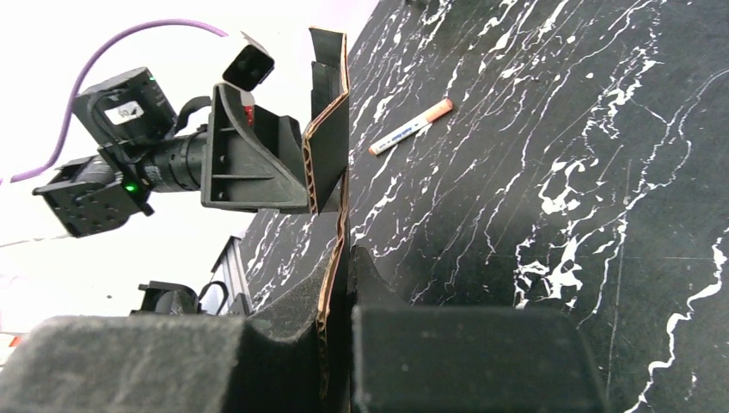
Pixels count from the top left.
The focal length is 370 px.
From the camera, how far is the point at x=189, y=212, in inches? Digits only.
Answer: 29.5
Where along the depth axis is the point at x=278, y=107, counting from the camera, in inches? Digits only.
Answer: 29.2
Does the gap between the lens and the point at x=655, y=141 exceed 5.7 inches? Return a boolean.
Answer: true
please estimate depth for the point at x=600, y=313
Use inches. Digits only.
Answer: 7.9
Say the depth of the point at x=424, y=284. Use inches. Digits only.
Answer: 12.3
Which lies at the greater depth: the point at x=453, y=94 or the point at x=174, y=87?
Answer: point at x=174, y=87
